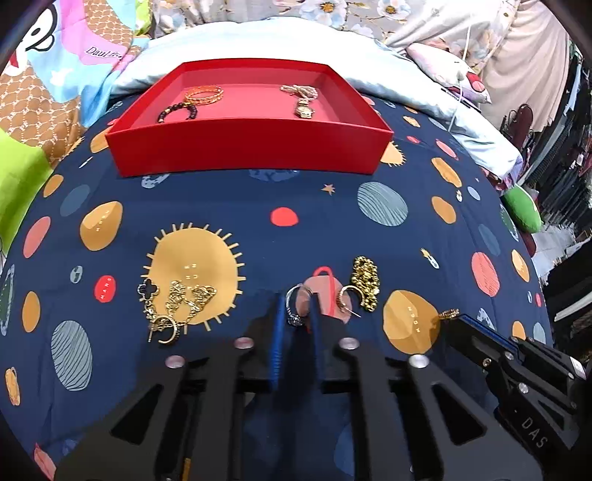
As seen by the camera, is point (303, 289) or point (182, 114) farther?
point (182, 114)

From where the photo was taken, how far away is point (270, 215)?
0.529 feet

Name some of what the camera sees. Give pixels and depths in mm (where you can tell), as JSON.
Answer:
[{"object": "silver ring", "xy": [294, 318]}, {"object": "gold hoop", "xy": [348, 300]}, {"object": "black clover", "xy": [174, 303], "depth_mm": 116}, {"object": "gold bangle", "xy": [204, 93]}, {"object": "red tray", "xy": [244, 148], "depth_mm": 163}, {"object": "dark bead bracelet", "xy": [177, 111]}]

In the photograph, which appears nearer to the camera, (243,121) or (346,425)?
(346,425)

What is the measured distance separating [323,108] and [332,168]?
0.146 metres

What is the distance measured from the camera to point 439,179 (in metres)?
0.234

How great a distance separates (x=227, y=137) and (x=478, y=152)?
0.623 metres

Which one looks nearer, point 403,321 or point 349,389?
point 349,389

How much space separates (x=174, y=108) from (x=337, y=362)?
32.1cm

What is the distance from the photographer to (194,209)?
0.154 m

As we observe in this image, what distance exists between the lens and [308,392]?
0.103 m

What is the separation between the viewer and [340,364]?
0.231ft

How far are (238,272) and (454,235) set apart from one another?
0.647 feet

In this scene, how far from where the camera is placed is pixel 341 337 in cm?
8.5

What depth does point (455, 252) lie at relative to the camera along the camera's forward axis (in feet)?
0.566

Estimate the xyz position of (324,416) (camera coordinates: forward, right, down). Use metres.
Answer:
(0.095, 0.015, 0.095)

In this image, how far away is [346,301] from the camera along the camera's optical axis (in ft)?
0.444

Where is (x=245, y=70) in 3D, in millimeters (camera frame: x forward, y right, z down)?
(281, -81, -269)
